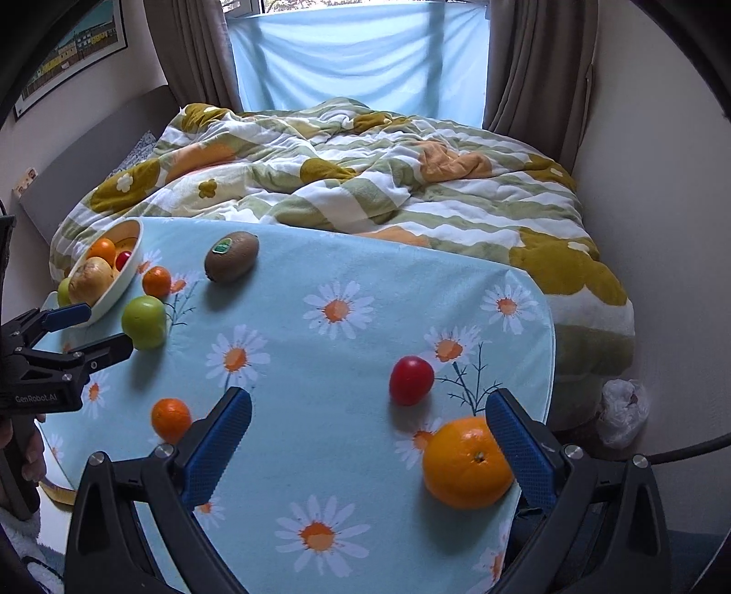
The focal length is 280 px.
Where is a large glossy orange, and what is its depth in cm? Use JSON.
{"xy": [468, 462], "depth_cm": 12.6}
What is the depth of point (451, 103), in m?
1.043
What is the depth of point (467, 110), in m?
1.051
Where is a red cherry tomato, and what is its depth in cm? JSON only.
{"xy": [411, 379], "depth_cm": 18.1}
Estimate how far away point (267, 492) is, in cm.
16.0
